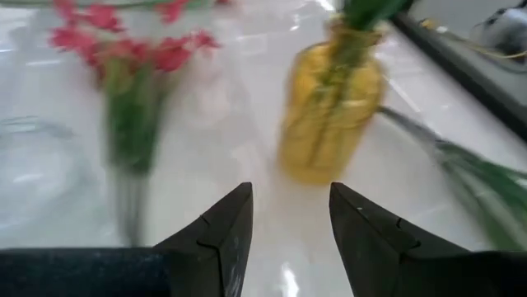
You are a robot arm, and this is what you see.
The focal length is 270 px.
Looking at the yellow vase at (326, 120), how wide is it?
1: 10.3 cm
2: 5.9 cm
2
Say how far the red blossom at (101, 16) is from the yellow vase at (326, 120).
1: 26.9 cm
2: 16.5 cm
1
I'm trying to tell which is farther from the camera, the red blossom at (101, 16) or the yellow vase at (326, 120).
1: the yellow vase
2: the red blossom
2
